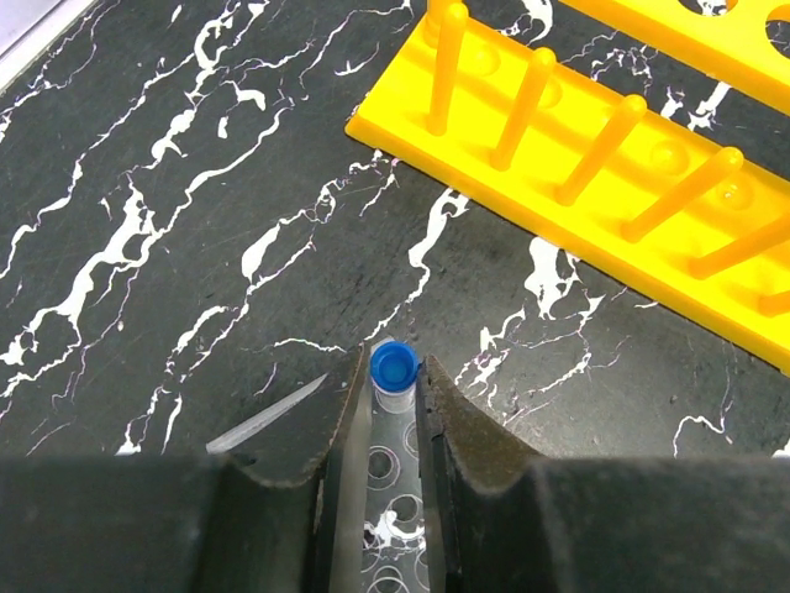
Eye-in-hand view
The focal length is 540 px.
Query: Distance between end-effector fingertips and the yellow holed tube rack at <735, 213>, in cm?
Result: 17.8 centimetres
